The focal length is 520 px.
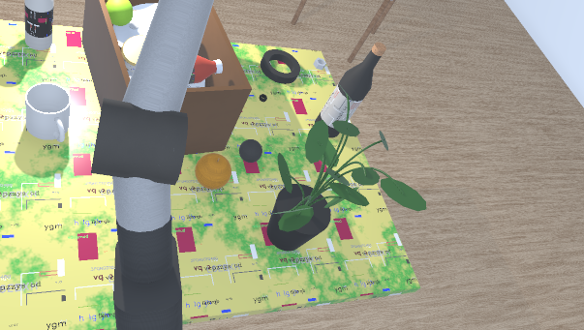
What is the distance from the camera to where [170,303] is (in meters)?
0.43

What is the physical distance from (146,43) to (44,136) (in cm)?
78.5

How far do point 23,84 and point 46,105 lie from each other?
0.09 meters

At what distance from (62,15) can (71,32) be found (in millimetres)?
1154

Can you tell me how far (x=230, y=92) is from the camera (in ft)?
3.56

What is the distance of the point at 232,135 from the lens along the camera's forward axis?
4.275ft

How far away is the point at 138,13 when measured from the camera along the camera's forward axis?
1227mm

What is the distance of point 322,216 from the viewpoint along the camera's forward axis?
1113 millimetres

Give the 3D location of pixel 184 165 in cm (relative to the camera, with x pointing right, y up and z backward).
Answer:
(-24.8, -0.2, -119.4)

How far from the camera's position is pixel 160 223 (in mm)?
423

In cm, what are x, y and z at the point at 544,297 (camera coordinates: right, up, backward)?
(113.4, -59.6, -239.8)

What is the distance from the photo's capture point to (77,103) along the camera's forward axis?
1184 mm

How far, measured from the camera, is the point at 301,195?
1.13 meters

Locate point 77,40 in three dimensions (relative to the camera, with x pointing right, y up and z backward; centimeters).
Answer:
(-54.1, 31.5, -129.6)

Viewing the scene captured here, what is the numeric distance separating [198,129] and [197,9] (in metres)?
0.72

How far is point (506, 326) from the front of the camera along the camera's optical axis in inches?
87.18
